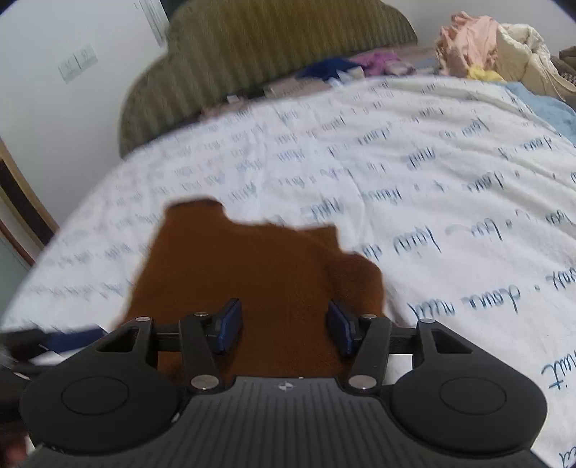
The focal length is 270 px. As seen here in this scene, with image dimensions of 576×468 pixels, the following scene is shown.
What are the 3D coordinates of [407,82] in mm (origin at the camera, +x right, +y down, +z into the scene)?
(241, -311, 422)

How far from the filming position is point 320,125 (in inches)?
15.75

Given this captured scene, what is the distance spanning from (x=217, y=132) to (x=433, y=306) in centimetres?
50.3

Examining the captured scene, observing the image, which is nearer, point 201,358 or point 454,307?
point 201,358

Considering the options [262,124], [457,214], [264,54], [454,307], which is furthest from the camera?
[264,54]

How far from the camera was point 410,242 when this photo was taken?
0.650 feet

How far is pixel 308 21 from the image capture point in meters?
1.072

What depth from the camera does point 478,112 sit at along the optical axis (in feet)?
0.934

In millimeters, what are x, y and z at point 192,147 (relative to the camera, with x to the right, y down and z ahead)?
(-190, -190, 503)

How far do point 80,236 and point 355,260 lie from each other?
1.590 feet

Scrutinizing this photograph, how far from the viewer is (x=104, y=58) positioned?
2.468ft

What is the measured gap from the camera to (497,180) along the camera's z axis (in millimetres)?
199

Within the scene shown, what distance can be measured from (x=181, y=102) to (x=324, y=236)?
110.4cm

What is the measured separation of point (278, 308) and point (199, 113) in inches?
45.84

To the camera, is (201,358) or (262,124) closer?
(201,358)

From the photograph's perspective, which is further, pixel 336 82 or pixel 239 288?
pixel 336 82

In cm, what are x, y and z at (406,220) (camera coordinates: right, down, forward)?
(10.5, -1.8, 21.6)

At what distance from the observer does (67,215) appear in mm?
957

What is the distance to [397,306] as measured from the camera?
16.5 centimetres

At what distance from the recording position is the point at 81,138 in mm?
863

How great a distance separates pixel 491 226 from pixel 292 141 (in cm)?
30.5

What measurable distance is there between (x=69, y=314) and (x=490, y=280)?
46.3 centimetres

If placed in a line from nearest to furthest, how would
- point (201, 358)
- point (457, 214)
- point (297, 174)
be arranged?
1. point (201, 358)
2. point (457, 214)
3. point (297, 174)
